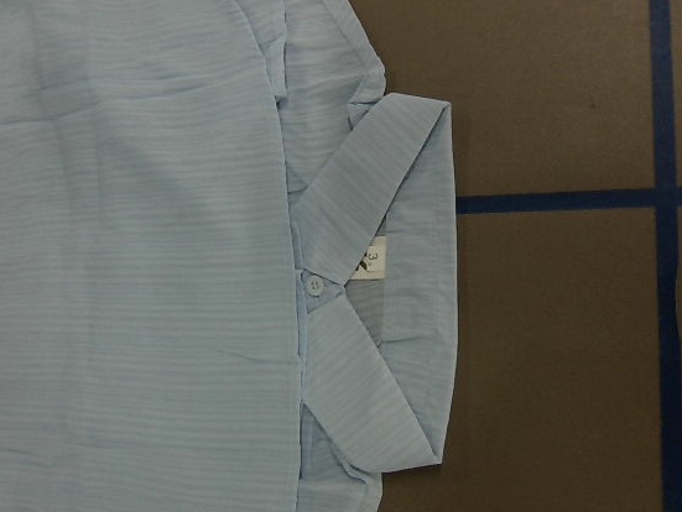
From the viewpoint of this shot, is pixel (591, 479) under 0.6m away? yes
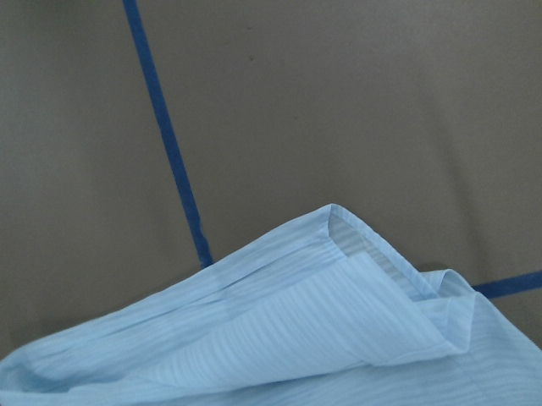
From the viewpoint of this shot, is pixel (246, 187) under 0.4m away? yes
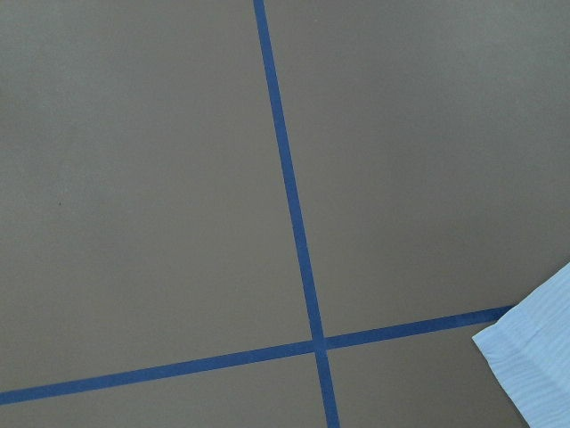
From the viewpoint of this shot, is pixel (315, 311) under 0.8m away? yes
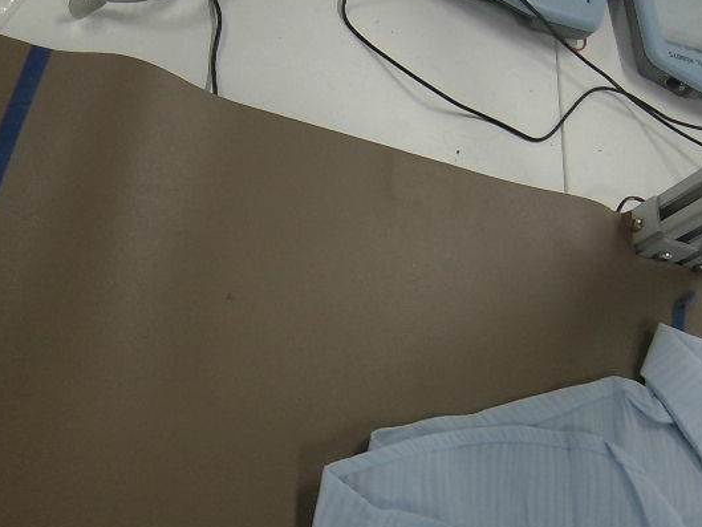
From the viewpoint of this shot, is pixel (60, 445) under 0.5m away? yes
